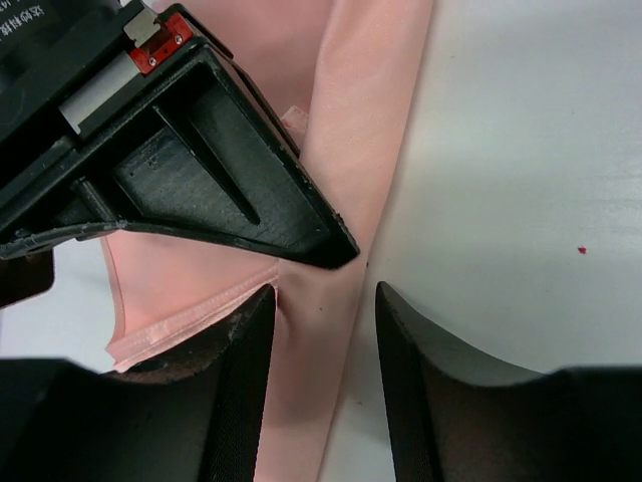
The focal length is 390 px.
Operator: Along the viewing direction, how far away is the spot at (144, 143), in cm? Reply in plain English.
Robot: Looking through the camera, the spot at (144, 143) is about 12.9 cm away.
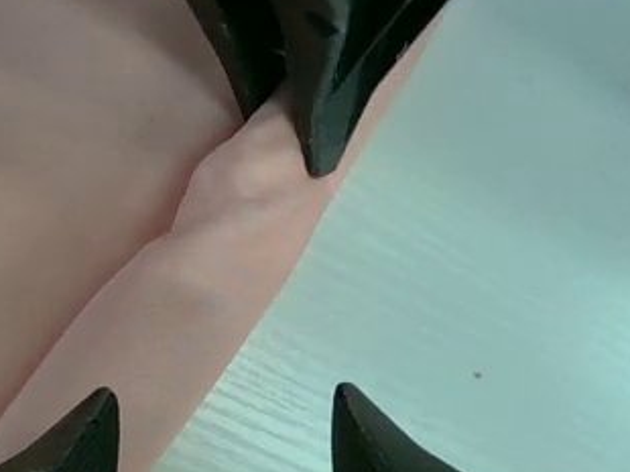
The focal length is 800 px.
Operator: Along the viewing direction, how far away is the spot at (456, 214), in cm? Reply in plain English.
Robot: Looking through the camera, the spot at (456, 214) is about 27.5 cm away.
